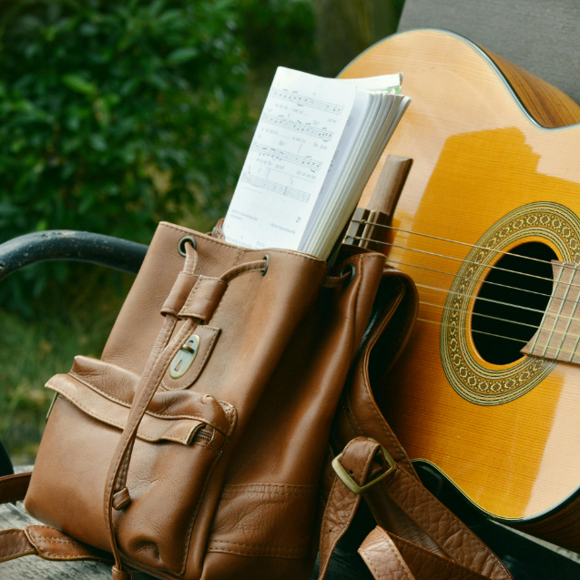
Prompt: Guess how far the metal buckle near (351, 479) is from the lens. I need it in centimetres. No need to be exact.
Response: 54 cm or so.

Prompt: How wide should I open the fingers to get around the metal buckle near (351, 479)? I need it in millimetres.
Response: Around 37 mm across.

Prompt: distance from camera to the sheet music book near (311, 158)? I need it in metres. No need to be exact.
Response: Close to 0.59 m.

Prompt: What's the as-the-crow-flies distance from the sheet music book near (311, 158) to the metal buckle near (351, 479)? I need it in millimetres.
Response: They're about 220 mm apart.

